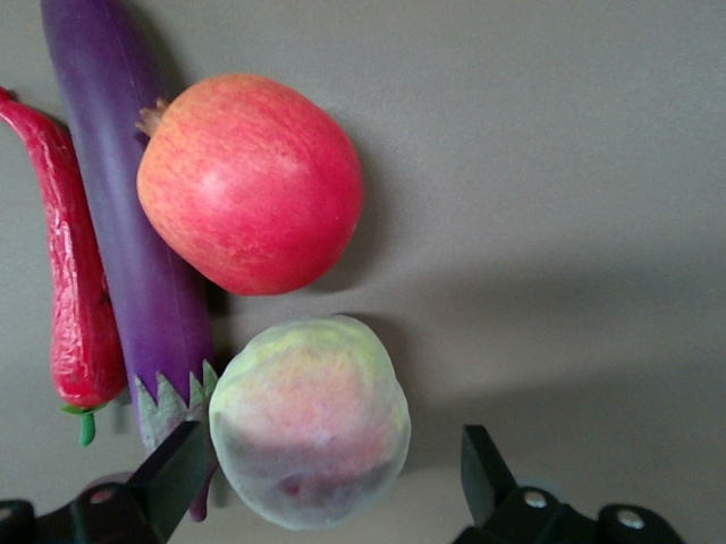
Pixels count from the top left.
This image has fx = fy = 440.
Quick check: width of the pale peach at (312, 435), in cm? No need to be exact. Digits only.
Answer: 7
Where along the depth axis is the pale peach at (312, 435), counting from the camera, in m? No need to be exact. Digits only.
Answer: 0.14
